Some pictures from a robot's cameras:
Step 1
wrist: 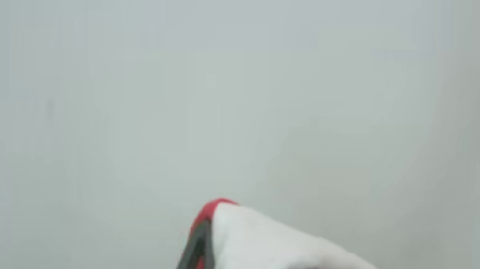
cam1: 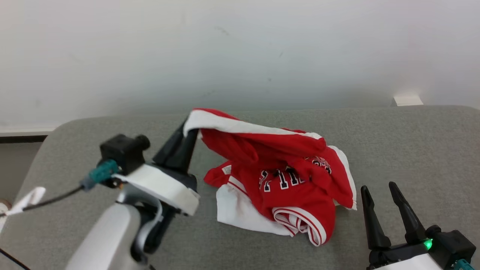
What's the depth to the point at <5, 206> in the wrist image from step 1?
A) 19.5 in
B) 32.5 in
A

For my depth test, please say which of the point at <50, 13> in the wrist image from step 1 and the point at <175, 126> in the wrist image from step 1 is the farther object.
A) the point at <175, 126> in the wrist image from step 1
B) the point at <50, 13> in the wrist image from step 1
A

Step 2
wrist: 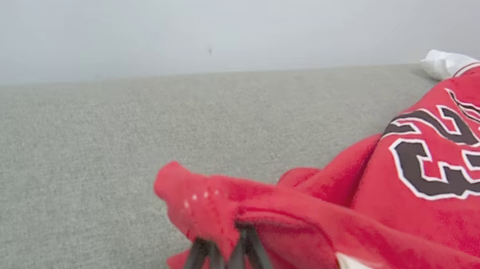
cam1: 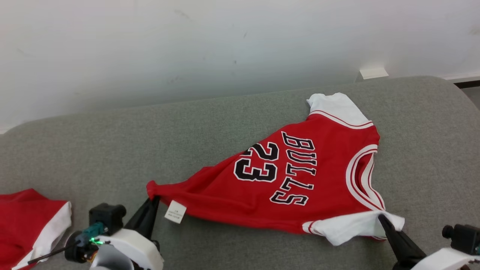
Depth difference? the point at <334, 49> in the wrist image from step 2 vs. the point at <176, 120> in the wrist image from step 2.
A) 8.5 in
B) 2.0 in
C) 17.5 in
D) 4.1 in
C

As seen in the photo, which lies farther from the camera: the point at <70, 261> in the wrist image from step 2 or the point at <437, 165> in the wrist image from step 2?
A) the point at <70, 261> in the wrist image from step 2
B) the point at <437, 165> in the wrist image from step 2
B

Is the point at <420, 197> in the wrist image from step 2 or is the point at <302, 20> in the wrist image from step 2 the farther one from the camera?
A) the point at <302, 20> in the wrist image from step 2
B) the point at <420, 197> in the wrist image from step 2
A

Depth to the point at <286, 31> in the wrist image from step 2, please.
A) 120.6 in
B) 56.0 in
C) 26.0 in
C

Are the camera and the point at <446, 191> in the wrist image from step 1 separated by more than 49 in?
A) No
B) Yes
A

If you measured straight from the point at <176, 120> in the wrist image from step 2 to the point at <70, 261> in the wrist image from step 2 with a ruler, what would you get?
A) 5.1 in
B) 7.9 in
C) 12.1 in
A

